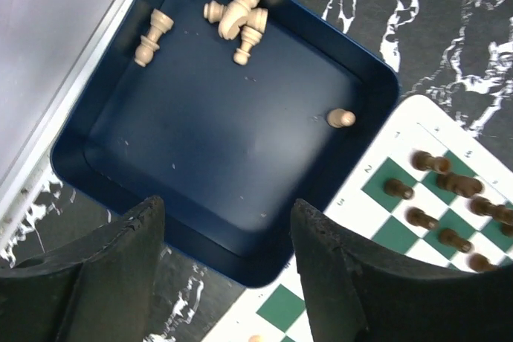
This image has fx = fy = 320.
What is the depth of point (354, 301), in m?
0.074
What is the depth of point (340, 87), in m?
0.264
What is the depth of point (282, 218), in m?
0.281
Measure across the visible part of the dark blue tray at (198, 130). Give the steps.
Real span ≈ 18.5 cm
Edge pixels: (108, 49), (339, 186)
Span in the image = sqrt((339 - 108)^2 + (186 - 49)^2) = 269 px
